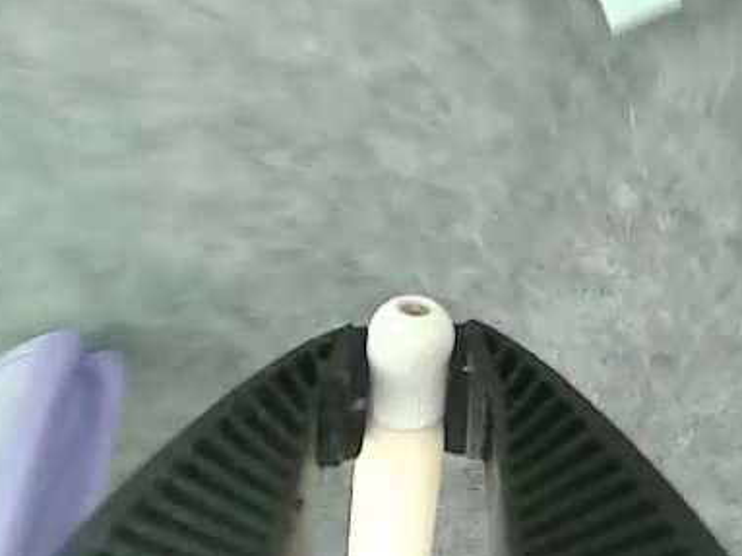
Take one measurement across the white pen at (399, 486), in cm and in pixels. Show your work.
Real span ≈ 1.3 cm
Edges: (351, 483), (438, 490)
Span in the image = √((438 - 351)² + (490 - 483)²) = 87 px
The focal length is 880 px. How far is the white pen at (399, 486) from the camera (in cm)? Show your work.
Depth = focal length · real span / span in the image = 880 · 1.3 / 87 = 13.1 cm
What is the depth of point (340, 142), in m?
0.220
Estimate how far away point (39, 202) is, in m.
0.238
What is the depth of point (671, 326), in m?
0.221
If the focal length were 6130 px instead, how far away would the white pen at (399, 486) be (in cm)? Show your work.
Depth = focal length · real span / span in the image = 6130 · 1.3 / 87 = 91.6 cm
